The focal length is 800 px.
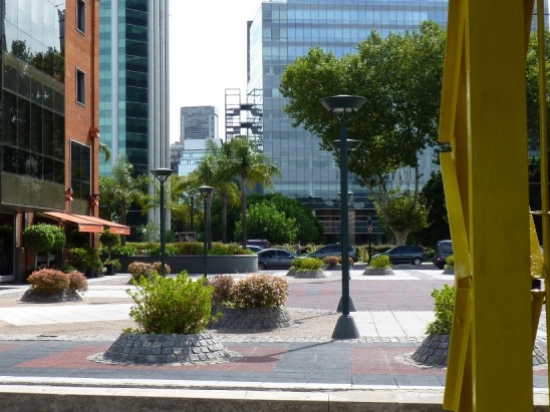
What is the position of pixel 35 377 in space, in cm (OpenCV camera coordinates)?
(-246, 177, 808)

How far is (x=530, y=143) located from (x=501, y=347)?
0.62 meters

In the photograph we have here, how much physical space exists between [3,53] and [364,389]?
21604 millimetres

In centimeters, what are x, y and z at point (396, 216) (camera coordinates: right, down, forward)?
(871, 73, 5861)

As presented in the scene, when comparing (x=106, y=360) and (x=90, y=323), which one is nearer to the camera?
(x=106, y=360)

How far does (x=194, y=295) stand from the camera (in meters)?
10.3

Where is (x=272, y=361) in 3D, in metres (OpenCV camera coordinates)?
(-0.04, 1.92, 9.92)

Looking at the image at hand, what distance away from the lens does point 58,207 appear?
30.6 meters

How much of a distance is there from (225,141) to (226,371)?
57.8 m

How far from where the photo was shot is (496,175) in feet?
7.30

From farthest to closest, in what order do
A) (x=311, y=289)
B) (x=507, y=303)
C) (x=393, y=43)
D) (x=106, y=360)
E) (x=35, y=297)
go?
1. (x=393, y=43)
2. (x=311, y=289)
3. (x=35, y=297)
4. (x=106, y=360)
5. (x=507, y=303)

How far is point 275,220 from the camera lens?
73.1m

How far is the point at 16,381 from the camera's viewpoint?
25.1ft

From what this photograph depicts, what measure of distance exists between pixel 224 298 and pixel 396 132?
38047 mm

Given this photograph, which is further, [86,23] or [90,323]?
[86,23]

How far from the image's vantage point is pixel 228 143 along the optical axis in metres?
64.8

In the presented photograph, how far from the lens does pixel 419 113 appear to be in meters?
50.0

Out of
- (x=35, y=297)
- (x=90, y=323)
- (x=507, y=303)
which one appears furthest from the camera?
(x=35, y=297)

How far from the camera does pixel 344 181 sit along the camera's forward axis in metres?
13.4

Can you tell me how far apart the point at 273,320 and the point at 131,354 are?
4.70m

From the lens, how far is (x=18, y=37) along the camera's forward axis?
26769 mm

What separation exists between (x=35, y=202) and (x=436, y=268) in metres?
26.9

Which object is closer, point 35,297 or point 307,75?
point 35,297
